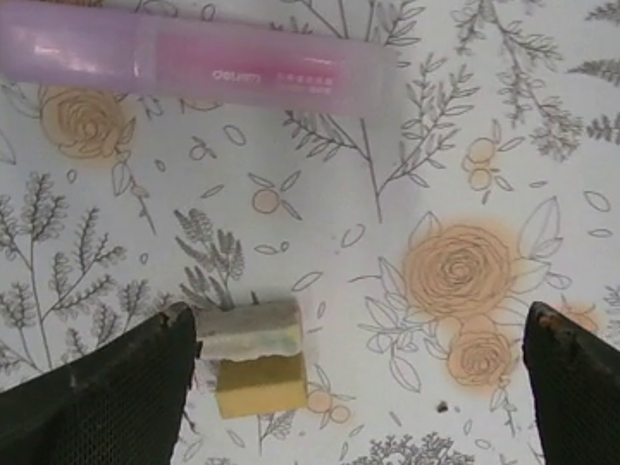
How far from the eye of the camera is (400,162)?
234 millimetres

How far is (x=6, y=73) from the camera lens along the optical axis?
0.20 metres

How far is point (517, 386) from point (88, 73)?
0.20m

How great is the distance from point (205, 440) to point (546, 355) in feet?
0.62

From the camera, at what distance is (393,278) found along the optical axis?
0.25 m

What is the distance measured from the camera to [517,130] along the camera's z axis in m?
0.23

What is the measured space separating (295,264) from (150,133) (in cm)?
6.8

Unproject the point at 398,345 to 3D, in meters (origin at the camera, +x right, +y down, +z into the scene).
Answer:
(0.035, 0.044, 0.265)

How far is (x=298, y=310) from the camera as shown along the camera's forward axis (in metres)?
0.25

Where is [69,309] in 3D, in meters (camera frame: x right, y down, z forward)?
(-0.087, 0.028, 0.255)

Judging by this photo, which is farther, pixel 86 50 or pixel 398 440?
pixel 398 440

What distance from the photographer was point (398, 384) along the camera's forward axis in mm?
273

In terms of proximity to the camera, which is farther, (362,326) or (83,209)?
(362,326)

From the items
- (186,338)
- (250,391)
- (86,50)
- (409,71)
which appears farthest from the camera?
(250,391)

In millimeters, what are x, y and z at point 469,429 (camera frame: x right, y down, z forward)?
(68, 84, 284)

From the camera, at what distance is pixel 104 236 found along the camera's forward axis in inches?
9.58

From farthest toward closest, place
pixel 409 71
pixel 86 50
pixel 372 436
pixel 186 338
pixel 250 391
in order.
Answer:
pixel 372 436, pixel 250 391, pixel 409 71, pixel 86 50, pixel 186 338

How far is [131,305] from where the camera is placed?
10.04 inches

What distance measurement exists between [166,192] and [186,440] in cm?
10.9

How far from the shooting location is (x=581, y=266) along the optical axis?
0.25 meters

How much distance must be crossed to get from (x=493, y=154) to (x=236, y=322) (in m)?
0.11

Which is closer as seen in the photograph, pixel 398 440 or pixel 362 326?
pixel 362 326

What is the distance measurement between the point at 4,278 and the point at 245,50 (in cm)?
12.3
